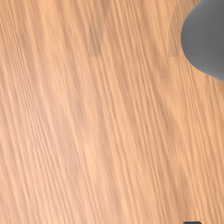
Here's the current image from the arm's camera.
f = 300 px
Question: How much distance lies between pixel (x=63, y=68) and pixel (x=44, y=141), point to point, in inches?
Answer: 2.2

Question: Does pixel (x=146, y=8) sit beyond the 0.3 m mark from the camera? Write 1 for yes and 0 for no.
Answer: 0

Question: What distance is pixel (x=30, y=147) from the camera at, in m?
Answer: 0.216

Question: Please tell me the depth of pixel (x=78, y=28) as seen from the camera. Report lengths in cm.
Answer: 20.4

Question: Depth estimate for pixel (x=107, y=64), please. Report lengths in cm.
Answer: 20.9

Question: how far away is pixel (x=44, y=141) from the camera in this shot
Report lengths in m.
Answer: 0.216

